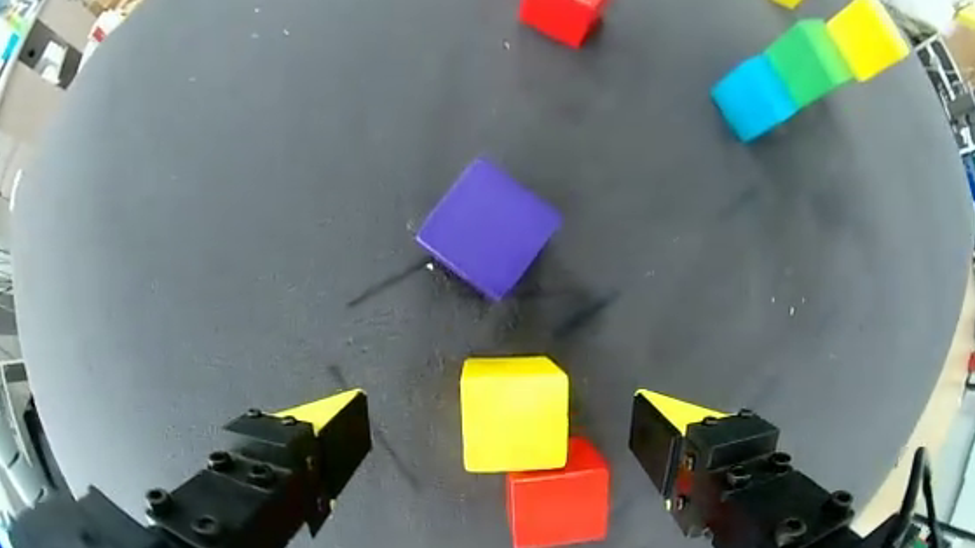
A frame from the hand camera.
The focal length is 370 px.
the purple cube at (x=489, y=226) width across (centimetres)	3.0
the purple cube at (x=489, y=226) range from camera (centimetres)	9.9
measured distance the red cube at (x=557, y=496) to the yellow cube at (x=513, y=412) (centimetres)	3.2
the red cube at (x=557, y=496) depth from viewpoint (centimetres)	9.4
sensor-to-yellow cube at (x=513, y=412) distance (centimetres)	9.4
